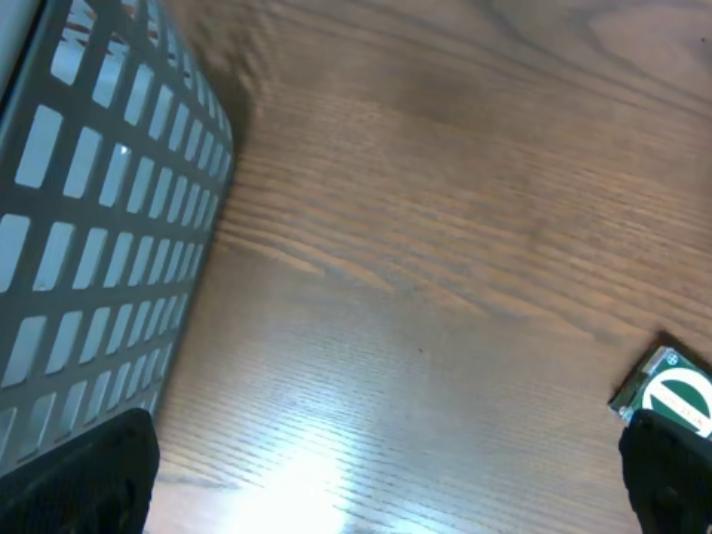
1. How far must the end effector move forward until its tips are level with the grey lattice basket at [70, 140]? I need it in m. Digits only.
0.103
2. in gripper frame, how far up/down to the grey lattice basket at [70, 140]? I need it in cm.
3.8 up
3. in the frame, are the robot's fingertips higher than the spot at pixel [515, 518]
yes
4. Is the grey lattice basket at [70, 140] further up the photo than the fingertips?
yes
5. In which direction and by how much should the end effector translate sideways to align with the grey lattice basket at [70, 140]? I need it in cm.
11.2 to the left
